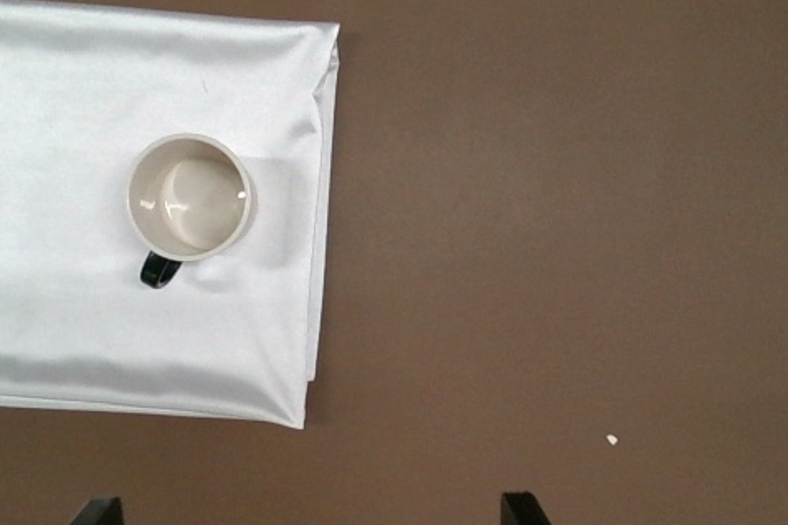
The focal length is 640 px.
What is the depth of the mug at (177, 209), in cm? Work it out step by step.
Actual span ≈ 10.1 cm
Edge pixels: (131, 218), (251, 195)
Apparent span = √((251 - 131)² + (218 - 195)²) = 122 px
Depth = focal length · actual span / apparent span = 640 · 10.1 / 122 = 53.0 cm
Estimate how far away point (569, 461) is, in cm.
58.4
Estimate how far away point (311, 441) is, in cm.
57.7
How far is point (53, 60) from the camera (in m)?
0.54
